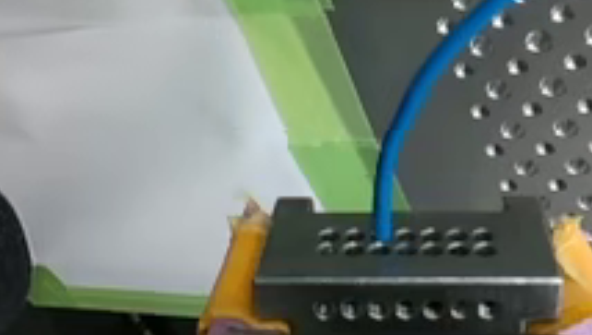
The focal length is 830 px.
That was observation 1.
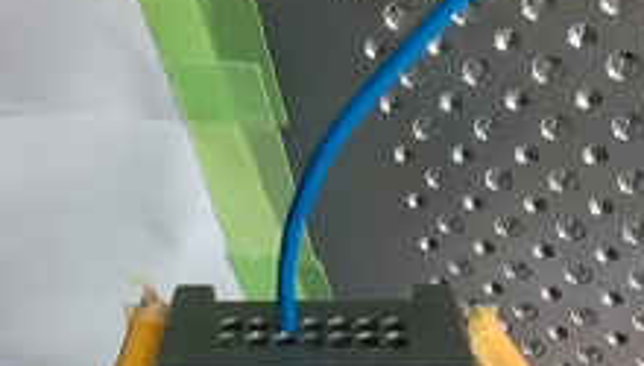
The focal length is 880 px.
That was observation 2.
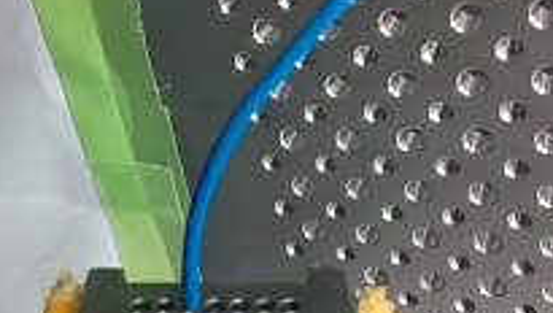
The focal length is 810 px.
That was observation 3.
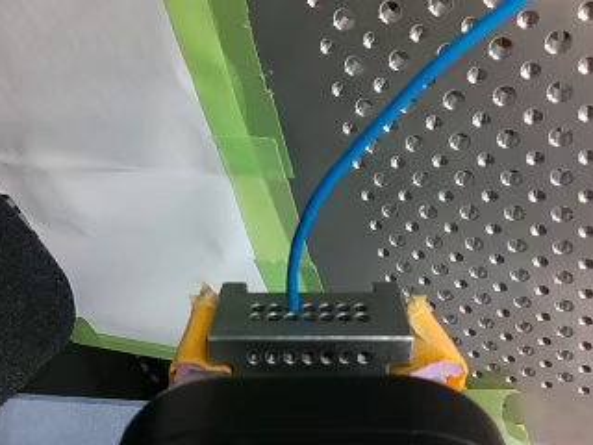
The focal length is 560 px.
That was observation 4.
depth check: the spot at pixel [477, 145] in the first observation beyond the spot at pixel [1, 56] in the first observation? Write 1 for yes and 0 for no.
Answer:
0
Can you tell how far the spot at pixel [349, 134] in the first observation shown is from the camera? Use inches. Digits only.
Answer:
13.4
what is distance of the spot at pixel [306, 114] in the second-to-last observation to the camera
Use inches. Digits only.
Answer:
10.6
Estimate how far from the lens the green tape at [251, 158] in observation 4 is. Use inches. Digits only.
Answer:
12.0
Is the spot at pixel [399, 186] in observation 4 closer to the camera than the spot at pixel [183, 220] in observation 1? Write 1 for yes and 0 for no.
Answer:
1
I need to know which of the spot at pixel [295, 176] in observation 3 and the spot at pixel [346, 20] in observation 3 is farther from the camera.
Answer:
spot at pixel [295, 176] in observation 3
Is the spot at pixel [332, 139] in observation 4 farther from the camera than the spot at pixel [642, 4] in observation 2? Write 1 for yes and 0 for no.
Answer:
1
